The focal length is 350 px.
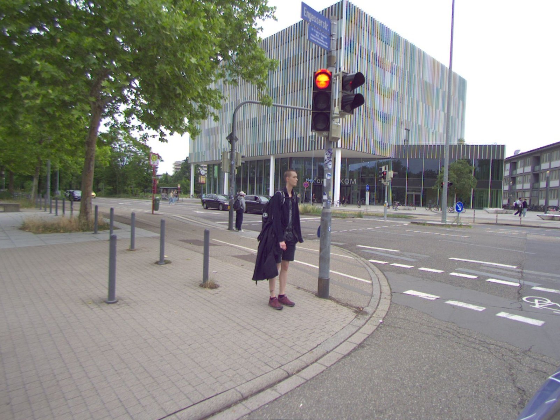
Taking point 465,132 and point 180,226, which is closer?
point 180,226

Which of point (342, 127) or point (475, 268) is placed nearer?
point (342, 127)

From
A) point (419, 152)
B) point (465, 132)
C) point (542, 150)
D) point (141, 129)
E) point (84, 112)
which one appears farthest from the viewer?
point (465, 132)

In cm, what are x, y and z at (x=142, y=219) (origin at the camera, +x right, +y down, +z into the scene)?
(-626, 41, 1585)

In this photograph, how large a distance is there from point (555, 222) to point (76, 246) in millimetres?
31044

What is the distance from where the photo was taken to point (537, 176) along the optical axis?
66935 millimetres

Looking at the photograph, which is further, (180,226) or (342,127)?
(180,226)

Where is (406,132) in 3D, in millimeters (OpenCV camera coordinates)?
(21506, -12575, 58717)

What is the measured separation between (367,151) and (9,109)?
4962cm

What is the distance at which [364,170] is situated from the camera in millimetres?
59225

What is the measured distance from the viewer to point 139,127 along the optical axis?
17.2 metres

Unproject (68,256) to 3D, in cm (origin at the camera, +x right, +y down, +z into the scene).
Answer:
(-436, 91, 717)

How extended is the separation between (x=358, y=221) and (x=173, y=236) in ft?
43.9

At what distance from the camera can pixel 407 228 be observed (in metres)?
16.7

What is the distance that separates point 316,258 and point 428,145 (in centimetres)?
5466

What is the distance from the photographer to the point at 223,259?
24.3 ft

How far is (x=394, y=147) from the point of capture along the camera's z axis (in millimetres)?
57805

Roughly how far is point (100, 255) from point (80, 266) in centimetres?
102

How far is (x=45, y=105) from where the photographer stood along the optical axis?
22.6 ft

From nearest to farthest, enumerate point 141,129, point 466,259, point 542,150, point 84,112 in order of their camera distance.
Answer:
point 84,112 < point 466,259 < point 141,129 < point 542,150

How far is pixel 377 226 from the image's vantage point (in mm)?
18140

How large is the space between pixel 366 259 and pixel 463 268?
2.16m

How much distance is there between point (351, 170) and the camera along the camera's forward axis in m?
59.8
